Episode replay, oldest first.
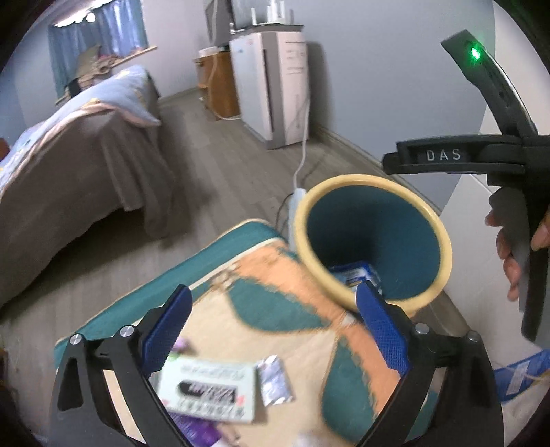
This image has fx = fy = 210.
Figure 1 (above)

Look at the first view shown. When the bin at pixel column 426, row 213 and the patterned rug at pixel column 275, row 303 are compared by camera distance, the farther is the bin.
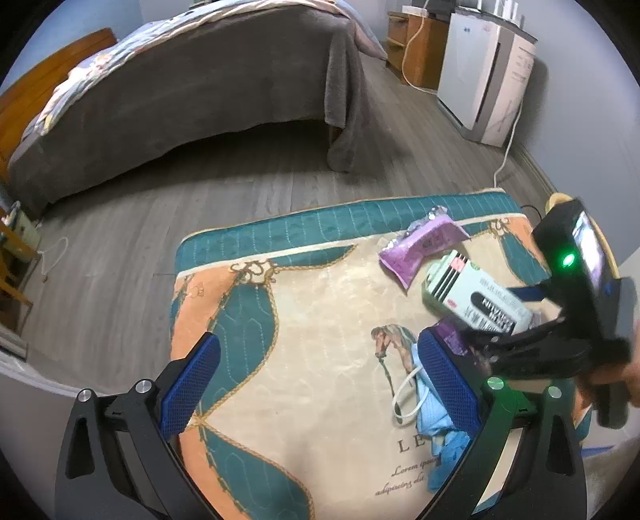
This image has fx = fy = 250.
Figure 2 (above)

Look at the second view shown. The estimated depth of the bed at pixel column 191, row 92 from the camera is 48.3 centimetres.
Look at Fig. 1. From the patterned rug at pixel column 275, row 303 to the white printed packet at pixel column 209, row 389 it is 13.5 centimetres.
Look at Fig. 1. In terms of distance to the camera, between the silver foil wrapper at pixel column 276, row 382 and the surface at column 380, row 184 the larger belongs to the surface at column 380, row 184.
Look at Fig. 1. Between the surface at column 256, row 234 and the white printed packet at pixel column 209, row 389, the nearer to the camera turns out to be the white printed packet at pixel column 209, row 389.
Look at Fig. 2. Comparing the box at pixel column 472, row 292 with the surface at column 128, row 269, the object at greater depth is the surface at column 128, row 269.
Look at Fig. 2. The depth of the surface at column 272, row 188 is 65.6 centimetres.
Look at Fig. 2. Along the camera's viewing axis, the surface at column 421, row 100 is 101.6 centimetres out.
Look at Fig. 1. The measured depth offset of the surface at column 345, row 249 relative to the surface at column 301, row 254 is 20.0 centimetres.
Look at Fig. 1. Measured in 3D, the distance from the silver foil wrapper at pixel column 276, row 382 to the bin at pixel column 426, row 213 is 35.0 centimetres.
